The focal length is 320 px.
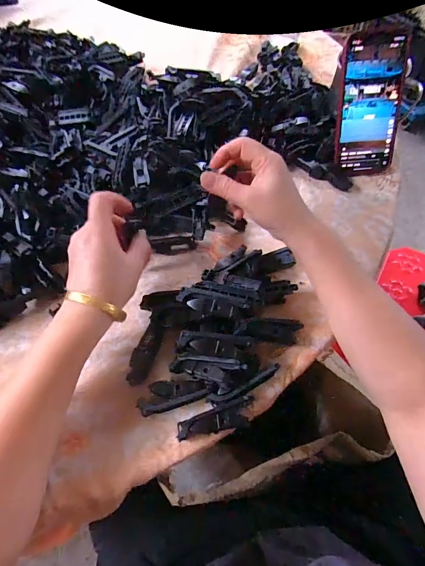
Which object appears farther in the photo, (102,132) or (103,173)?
(102,132)

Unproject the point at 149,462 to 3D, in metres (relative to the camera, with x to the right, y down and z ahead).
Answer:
(-0.055, 0.158, 0.278)

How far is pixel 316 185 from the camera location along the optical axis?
0.43 metres

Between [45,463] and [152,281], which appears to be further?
[152,281]

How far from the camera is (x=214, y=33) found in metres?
0.61

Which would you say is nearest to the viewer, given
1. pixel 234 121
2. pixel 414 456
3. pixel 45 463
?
pixel 45 463

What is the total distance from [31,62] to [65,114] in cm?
10.7

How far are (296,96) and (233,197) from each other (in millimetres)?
262

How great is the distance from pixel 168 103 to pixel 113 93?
8.8 centimetres

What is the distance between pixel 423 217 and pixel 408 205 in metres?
0.07

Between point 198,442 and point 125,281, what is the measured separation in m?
0.16

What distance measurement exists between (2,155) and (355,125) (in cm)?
44.9

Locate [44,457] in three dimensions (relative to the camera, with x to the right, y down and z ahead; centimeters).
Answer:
(-13.4, 13.9, 25.2)

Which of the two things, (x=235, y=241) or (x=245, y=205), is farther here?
(x=235, y=241)

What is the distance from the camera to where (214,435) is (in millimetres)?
287

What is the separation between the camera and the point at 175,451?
28.4 cm

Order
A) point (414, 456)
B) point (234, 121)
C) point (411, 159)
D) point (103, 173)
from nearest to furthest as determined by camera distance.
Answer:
point (414, 456) < point (103, 173) < point (234, 121) < point (411, 159)

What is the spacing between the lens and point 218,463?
53.3cm

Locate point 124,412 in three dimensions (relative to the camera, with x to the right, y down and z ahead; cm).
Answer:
(-8.3, 12.2, 29.8)

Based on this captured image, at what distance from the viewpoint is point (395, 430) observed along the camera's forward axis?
30.2 centimetres

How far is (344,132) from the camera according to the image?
41.2cm

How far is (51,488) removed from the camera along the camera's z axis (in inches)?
10.57

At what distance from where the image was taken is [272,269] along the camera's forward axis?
0.35 metres
